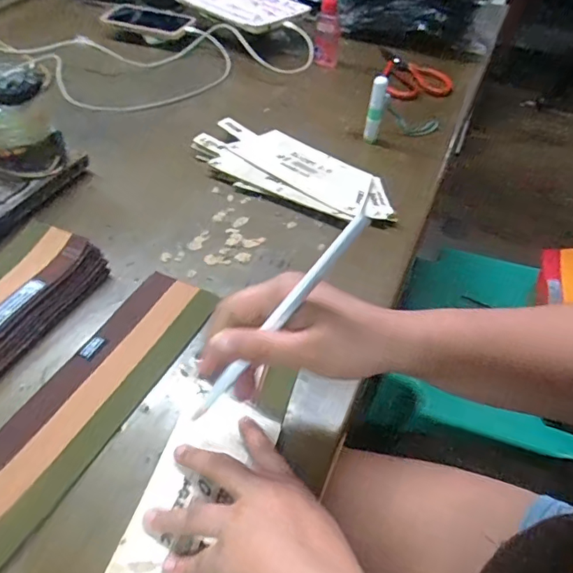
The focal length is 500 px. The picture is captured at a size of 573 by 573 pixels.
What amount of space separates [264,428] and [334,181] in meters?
0.320

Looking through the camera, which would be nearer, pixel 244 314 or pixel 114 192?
pixel 244 314

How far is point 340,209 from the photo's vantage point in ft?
1.791

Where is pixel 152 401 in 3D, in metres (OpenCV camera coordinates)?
(-0.105, 0.090, 0.390)

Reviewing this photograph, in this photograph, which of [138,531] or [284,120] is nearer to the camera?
[138,531]

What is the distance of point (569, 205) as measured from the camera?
1666mm

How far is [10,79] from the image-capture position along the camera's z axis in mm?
496

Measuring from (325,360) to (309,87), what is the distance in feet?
2.108

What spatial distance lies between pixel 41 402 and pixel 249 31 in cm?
68.0

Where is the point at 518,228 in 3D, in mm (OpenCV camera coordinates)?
(816, -203, 1748)

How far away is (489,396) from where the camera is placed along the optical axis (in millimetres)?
322

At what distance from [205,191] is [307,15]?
44.0cm

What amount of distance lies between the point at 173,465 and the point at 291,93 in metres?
0.633

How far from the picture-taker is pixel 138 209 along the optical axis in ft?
1.849

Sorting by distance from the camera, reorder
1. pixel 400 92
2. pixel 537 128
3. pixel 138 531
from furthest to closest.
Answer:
pixel 537 128 → pixel 400 92 → pixel 138 531

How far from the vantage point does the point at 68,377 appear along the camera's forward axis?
1.347 feet

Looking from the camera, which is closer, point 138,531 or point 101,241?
point 138,531

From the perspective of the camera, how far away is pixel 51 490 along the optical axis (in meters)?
0.344

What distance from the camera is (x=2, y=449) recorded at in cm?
37.0

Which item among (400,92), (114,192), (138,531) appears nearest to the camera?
(138,531)

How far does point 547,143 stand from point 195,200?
2.156 m

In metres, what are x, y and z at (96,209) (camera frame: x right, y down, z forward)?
(-0.215, -0.087, 0.561)

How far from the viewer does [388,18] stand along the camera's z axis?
881 millimetres
